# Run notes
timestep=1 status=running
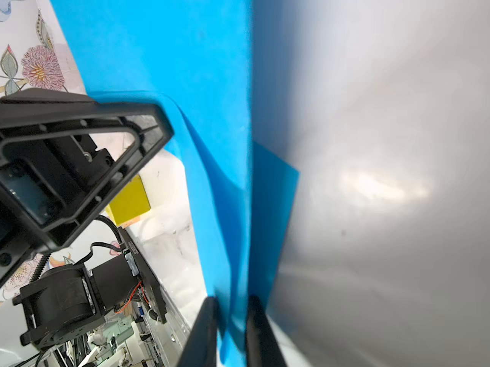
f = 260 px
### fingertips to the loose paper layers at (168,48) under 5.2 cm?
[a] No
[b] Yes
[a] No

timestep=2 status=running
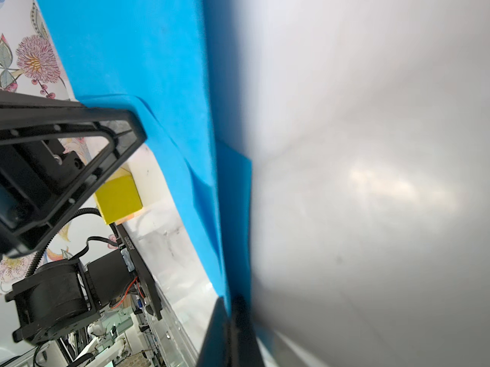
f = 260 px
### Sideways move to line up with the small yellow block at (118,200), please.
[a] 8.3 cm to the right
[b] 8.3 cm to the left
[b] 8.3 cm to the left

